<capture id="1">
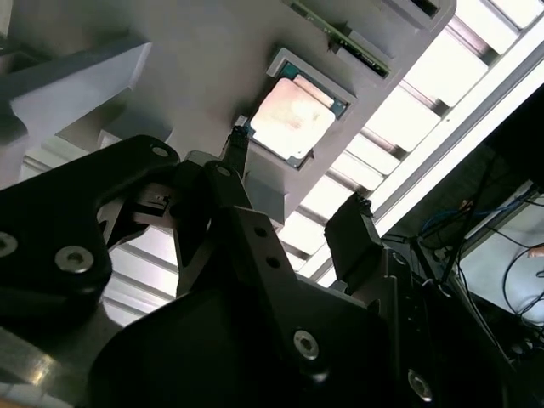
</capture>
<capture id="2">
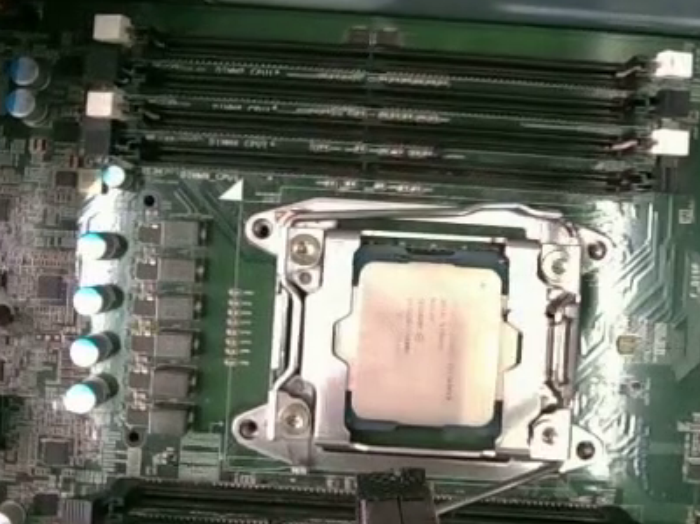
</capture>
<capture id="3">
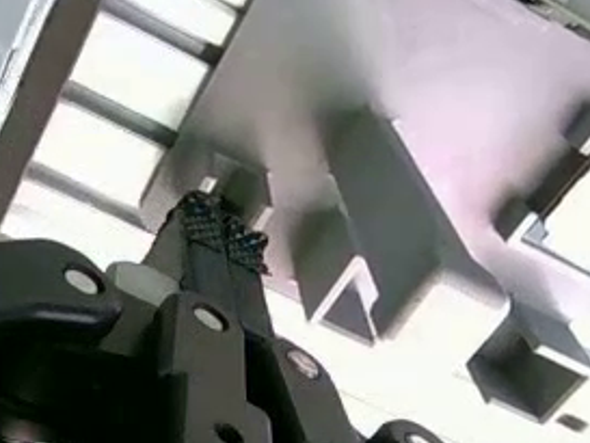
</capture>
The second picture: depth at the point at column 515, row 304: 7.4 in
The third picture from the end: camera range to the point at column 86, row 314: 2.4 in
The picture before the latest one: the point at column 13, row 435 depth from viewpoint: 7.7 in
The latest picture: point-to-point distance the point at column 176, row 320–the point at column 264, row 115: 10.3 in
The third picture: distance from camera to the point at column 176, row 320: 4.4 in
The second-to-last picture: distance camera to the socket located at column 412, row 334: 7.4 in
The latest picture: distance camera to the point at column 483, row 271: 10.2 in
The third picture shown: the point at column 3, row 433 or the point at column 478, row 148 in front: the point at column 3, row 433
